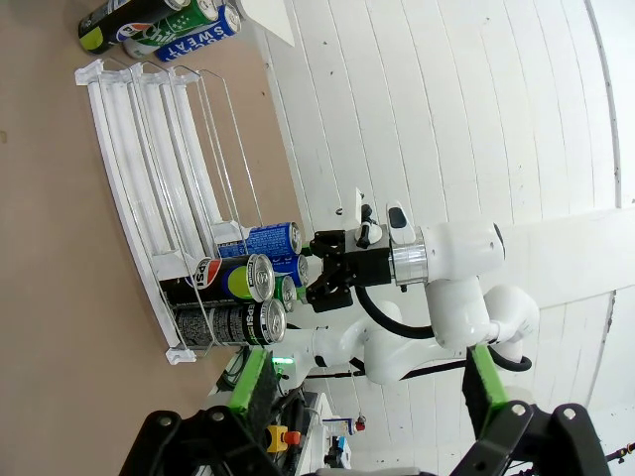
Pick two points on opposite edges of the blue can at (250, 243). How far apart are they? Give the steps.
Actual size ≈ 13.3 cm
Opposite edges: (218, 248), (300, 237)
Size in pixels = √((300 - 218)² + (248 - 237)²) = 83 px
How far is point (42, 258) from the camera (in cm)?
26.4
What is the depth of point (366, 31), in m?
1.62
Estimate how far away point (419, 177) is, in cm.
179.4
